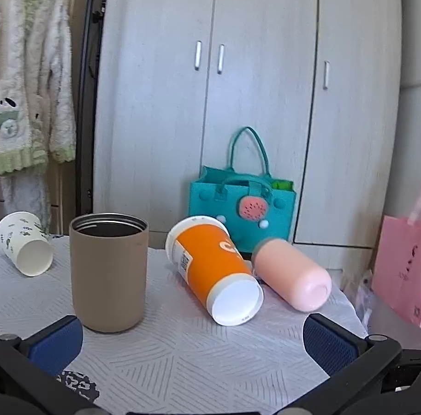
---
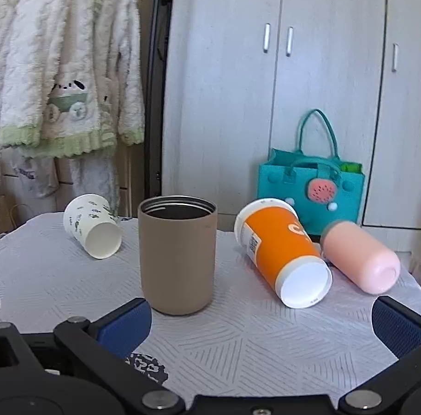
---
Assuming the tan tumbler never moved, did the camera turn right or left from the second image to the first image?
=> right
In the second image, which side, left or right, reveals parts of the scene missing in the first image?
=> left
